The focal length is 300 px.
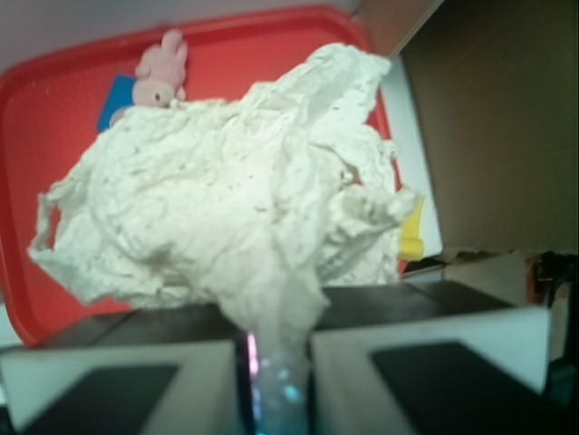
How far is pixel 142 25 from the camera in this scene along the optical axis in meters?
0.271

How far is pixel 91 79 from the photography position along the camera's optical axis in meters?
0.281

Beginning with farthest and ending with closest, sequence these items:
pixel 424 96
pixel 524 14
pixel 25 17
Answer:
pixel 424 96 > pixel 25 17 > pixel 524 14

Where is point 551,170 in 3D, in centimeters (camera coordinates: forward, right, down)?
(18.2, 18.4, -3.4)

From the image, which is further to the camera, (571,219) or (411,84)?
(411,84)

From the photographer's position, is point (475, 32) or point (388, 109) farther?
point (388, 109)

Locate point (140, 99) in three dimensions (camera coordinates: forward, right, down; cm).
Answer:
(26.7, -12.3, -11.2)

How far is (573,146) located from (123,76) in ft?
1.182

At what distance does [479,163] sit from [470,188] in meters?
0.027

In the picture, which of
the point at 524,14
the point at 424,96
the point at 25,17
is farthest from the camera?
the point at 424,96

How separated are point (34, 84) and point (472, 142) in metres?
0.419

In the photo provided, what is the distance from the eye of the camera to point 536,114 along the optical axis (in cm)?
18.3

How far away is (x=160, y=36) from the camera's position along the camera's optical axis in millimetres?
274

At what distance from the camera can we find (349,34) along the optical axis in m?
0.290

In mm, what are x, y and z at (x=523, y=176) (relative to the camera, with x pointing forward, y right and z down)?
(206, 182, -34)

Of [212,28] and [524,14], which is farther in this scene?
[212,28]

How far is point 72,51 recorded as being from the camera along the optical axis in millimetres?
271

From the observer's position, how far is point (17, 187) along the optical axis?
274mm

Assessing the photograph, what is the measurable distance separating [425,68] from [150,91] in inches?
10.28

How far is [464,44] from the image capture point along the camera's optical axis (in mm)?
226

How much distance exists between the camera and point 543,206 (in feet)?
0.641

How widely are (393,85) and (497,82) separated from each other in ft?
0.384
